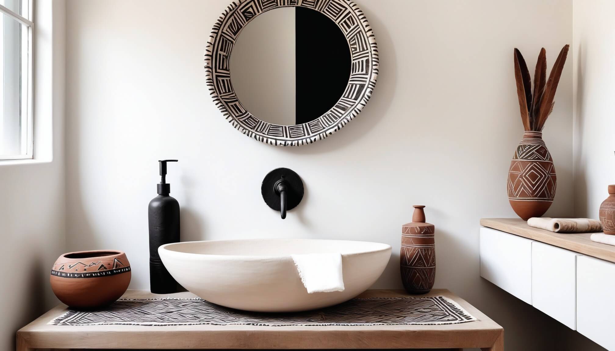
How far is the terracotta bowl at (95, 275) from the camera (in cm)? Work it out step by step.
Opposite edges: (50, 278), (131, 278)
True span ≈ 22.7 cm
Span in the image = 131 - 50 = 81 px
Focal length ≈ 420 px
Distance = focal length × true span / span in the image = 420 × 22.7 / 81 = 117.7 cm
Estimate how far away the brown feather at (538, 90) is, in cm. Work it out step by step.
Opposite edges: (542, 48), (535, 130)
True span ≈ 27.8 cm
Span in the image = √((542 - 535)² + (130 - 48)²) = 82 px
Distance = focal length × true span / span in the image = 420 × 27.8 / 82 = 142.4 cm
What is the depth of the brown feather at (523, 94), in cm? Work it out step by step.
Opposite edges: (518, 49), (529, 130)
True span ≈ 27.7 cm
Span in the image = √((529 - 518)² + (130 - 49)²) = 82 px
Distance = focal length × true span / span in the image = 420 × 27.7 / 82 = 141.9 cm
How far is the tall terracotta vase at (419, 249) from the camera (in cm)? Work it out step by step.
Opposite edges: (417, 205), (417, 294)
True span ≈ 28.9 cm
Span in the image = 294 - 205 = 89 px
Distance = focal length × true span / span in the image = 420 × 28.9 / 89 = 136.4 cm
